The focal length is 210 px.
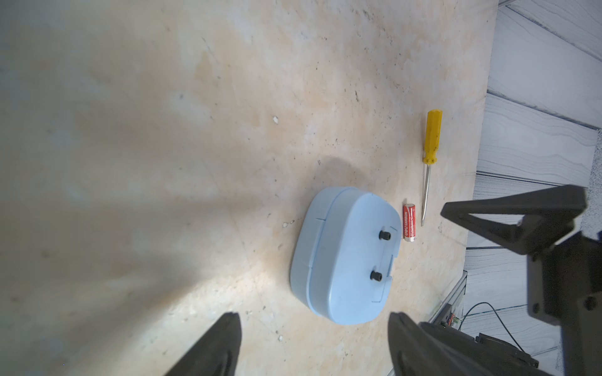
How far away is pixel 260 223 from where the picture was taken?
0.425ft

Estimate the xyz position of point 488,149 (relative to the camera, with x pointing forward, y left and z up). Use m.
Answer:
(0.594, -0.513, 0.130)

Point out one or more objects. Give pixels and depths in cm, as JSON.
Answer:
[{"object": "screwdriver", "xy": [432, 139], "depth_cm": 28.7}, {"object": "bench", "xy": [162, 162], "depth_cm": 9.2}, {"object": "battery", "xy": [410, 222], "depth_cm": 27.1}, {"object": "face-down alarm", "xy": [345, 256], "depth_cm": 13.5}]

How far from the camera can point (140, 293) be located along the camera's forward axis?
9.1cm

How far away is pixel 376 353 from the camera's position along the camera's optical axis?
0.889 feet

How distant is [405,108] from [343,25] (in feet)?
0.422

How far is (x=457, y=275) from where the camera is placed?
22.66 inches

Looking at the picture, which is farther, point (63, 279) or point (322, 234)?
point (322, 234)

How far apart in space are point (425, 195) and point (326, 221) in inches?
9.85

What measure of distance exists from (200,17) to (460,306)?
2.718 feet

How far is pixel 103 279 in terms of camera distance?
83 mm

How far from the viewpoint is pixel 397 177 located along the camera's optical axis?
25.4cm

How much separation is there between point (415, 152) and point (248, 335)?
0.276 metres

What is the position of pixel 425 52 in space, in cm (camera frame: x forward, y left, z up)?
(26.9, -15.2, 17.5)

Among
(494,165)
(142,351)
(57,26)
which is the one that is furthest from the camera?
(494,165)

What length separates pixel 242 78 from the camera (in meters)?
0.111

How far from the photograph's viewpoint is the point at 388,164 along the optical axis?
0.773 ft
